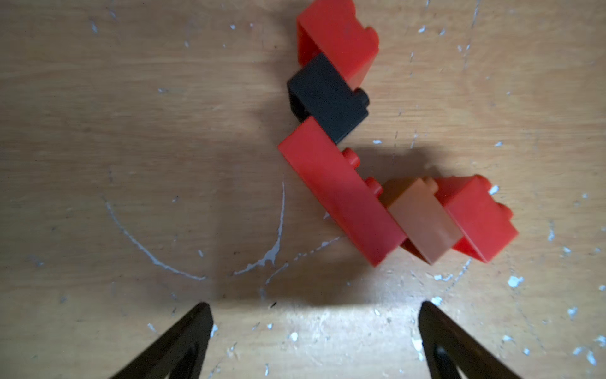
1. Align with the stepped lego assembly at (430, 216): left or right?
Easy: right.
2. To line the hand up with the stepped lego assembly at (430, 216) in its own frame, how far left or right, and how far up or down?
You'd move 5.1 cm to the right and 3.9 cm up.
